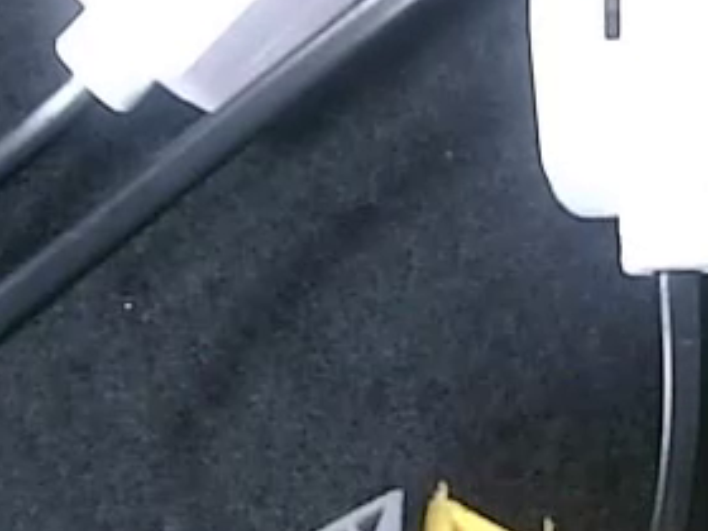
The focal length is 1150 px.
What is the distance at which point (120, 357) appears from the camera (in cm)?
15.1

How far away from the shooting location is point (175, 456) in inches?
5.79

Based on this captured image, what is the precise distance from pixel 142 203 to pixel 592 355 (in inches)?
2.13

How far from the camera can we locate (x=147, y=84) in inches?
5.78

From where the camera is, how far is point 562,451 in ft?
0.44

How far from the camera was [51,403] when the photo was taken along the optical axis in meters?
0.15

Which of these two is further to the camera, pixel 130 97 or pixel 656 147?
pixel 130 97

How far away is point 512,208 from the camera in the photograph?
0.14 m

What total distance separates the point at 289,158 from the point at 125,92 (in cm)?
2.1

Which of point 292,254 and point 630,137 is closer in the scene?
point 630,137

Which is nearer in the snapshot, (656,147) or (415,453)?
(656,147)

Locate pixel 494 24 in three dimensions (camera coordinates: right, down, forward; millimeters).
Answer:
(17, -30, 144)

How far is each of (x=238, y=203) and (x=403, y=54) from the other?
0.092 feet

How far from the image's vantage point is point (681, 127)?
0.11 meters

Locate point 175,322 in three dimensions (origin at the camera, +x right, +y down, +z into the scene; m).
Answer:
(-0.023, 0.007, 0.150)

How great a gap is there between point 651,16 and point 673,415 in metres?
0.04

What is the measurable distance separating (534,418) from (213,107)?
0.06 meters

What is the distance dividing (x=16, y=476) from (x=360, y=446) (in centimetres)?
4.6

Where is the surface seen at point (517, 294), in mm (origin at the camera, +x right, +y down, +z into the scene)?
(20, 3, 138)

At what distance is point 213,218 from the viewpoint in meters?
0.15

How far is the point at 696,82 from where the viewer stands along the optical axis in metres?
0.11
